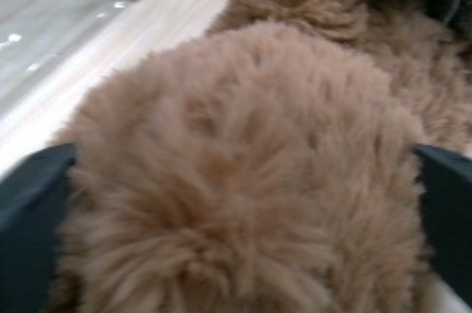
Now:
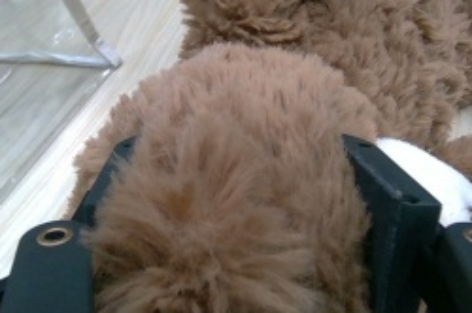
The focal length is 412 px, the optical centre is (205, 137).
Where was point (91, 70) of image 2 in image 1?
out of view
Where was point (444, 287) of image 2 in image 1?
on the gripper
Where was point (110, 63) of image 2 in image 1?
out of view
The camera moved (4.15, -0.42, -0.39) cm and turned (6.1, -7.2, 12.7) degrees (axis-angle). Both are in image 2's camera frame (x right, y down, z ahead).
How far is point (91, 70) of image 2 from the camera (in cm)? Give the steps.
Same point in image 1: out of view, so can't triangulate
Depth ≈ 34.9 cm
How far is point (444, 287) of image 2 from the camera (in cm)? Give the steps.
Same point in image 1: it moves with the camera, so can't triangulate
Depth ≈ 6.7 cm
